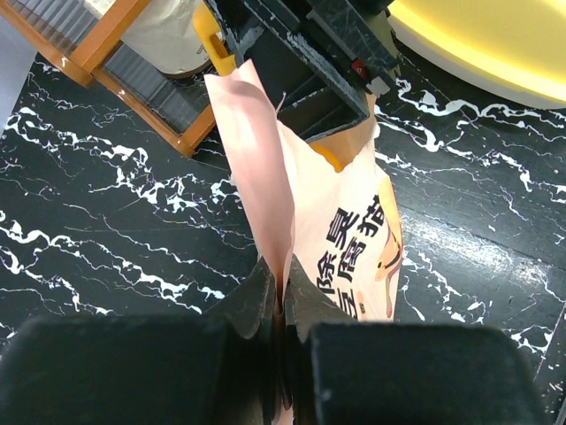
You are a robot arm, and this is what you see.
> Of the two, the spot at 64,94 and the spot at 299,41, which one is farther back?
The spot at 64,94
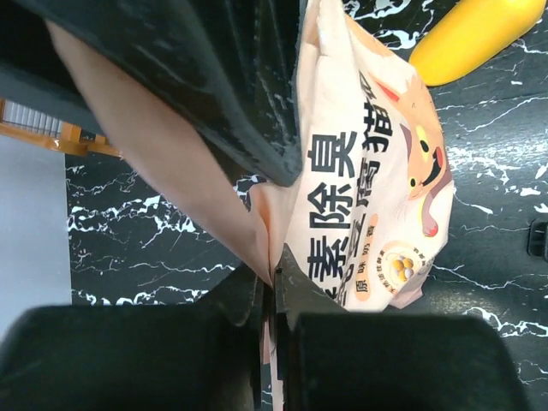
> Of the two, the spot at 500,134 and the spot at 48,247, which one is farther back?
The spot at 48,247
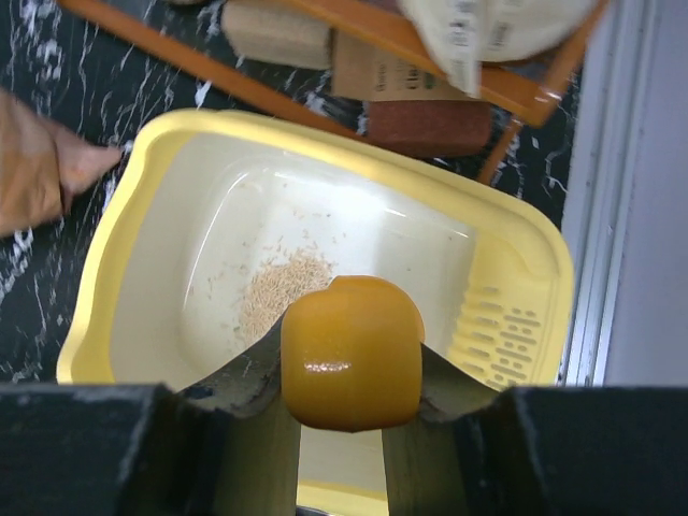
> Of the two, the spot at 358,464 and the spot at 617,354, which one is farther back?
The spot at 617,354
